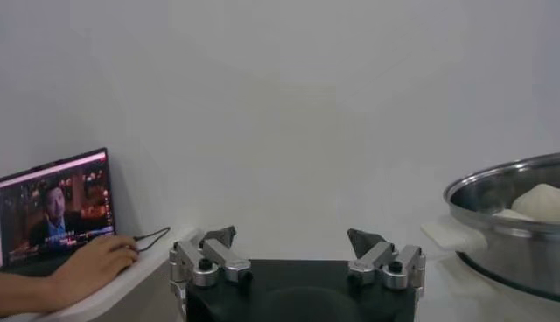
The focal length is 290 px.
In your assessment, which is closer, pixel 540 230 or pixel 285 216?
pixel 540 230

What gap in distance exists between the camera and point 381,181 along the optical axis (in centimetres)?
63.7

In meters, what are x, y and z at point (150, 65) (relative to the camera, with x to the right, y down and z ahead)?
(-0.317, -0.235, 0.694)

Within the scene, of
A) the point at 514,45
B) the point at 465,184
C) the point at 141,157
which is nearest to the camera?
the point at 465,184

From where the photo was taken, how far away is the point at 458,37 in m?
0.585

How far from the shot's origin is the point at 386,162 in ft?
2.072

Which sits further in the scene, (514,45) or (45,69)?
(45,69)

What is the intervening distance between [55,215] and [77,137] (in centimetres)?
20.2

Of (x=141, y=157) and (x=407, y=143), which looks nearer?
(x=407, y=143)

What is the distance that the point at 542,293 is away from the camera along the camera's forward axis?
26.4cm

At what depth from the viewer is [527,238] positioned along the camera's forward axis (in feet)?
0.858

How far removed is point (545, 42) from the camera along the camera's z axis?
0.561 m

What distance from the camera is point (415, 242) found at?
0.638m

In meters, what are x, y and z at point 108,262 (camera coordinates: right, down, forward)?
(-0.290, 0.168, 0.477)

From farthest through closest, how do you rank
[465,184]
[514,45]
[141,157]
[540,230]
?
1. [141,157]
2. [514,45]
3. [465,184]
4. [540,230]

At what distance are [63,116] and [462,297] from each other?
3.035ft

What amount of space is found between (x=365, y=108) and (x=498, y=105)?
26.6 cm

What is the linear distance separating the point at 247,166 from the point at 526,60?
61.9cm

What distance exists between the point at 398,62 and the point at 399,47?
0.100 feet

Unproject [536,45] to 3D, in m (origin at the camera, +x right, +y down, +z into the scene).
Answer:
(0.505, -0.231, 0.564)

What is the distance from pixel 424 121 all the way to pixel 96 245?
0.671 metres

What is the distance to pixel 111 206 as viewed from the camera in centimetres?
70.1

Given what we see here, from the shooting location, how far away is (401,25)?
1.967ft
